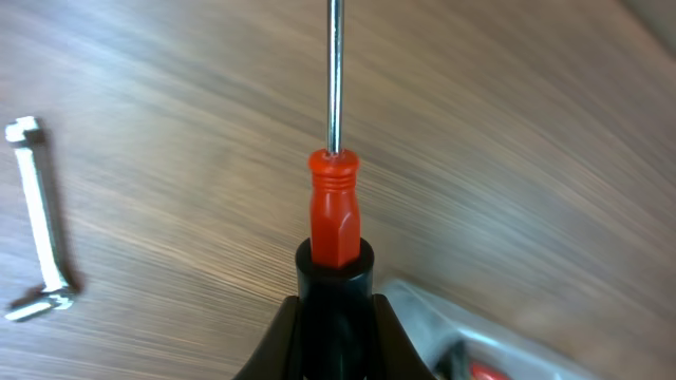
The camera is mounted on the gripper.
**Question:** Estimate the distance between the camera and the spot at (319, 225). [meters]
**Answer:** 0.077

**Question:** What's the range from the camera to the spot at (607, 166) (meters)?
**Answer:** 0.351

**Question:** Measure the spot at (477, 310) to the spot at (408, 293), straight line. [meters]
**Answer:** 0.086

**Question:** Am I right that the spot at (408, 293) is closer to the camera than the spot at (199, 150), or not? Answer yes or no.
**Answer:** No

